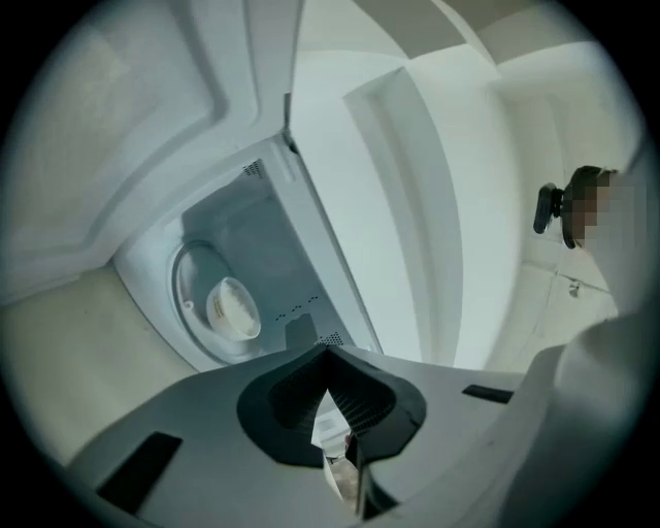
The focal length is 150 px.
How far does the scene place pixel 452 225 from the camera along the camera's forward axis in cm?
45.1

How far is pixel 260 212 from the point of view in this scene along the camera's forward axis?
34.5cm

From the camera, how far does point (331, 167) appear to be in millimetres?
407

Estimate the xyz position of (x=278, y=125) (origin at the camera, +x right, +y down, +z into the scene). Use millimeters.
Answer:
(-37, -104, 90)

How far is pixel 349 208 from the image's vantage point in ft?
1.497

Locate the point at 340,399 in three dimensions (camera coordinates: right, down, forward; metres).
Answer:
(0.008, 0.090, 0.083)

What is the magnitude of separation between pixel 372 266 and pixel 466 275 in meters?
0.409

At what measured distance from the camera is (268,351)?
0.293m

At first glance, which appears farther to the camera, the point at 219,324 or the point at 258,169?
the point at 219,324

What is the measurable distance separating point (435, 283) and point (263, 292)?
74.5 cm

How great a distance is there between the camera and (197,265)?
0.212 m

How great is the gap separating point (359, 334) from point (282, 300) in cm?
28.0

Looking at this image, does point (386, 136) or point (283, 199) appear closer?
point (283, 199)

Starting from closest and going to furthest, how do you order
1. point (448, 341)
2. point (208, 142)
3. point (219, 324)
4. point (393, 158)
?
point (208, 142) < point (219, 324) < point (393, 158) < point (448, 341)

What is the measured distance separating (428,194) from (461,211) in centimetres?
13.1

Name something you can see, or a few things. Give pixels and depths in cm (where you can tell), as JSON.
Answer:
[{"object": "pale bowl", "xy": [235, 308], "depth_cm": 20.5}, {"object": "glass turntable", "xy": [196, 300]}]

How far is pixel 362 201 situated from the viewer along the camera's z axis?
463mm

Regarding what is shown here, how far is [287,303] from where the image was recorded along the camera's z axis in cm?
42.2
